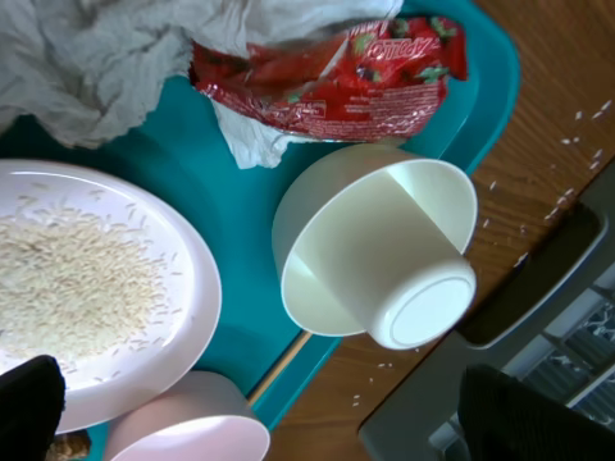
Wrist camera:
Towing the red wrapper located at (351, 88) and the wooden stick located at (296, 345) away from the lens together, is the red wrapper located at (351, 88) the trailing one?
yes
With a dark bar growing down from the image's top, would the wooden stick located at (296, 345) stay uncovered longer than the red wrapper located at (351, 88)?
yes
